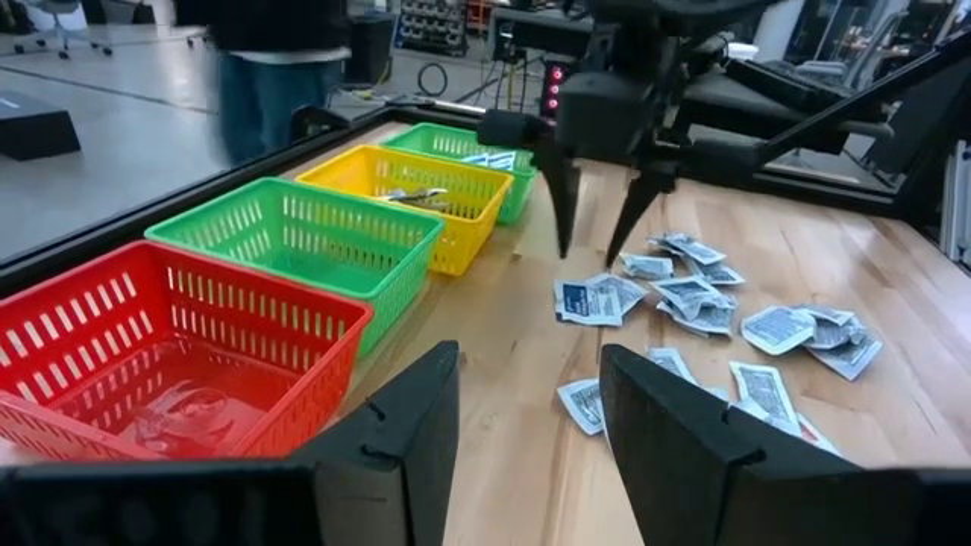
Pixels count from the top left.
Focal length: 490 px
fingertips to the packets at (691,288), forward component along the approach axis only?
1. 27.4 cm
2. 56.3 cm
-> 1
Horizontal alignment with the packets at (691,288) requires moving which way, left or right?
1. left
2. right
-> 2
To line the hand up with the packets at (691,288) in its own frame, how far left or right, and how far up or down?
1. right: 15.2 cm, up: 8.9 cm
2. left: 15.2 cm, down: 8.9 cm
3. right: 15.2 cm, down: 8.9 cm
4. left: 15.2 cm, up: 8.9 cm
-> 3
